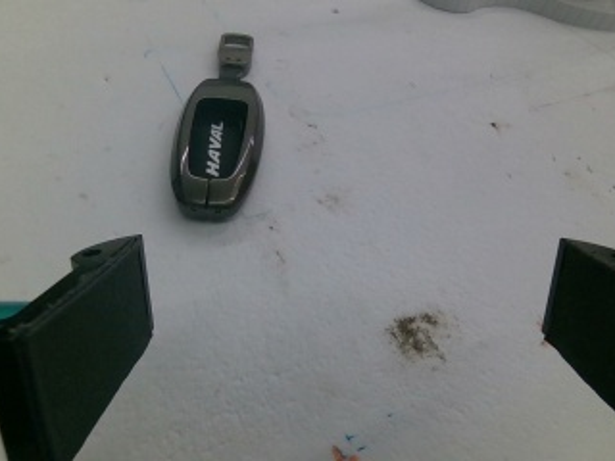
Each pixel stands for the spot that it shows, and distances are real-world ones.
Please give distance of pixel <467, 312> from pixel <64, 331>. Straight line: 6.0 inches.
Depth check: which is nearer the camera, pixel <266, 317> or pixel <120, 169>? The closer one is pixel <266, 317>.
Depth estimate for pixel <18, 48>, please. Somewhere near 9.6 inches.
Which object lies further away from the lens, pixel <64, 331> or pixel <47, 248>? Pixel <47, 248> sits farther back.
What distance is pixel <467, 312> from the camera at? The depth is 6.9 inches.
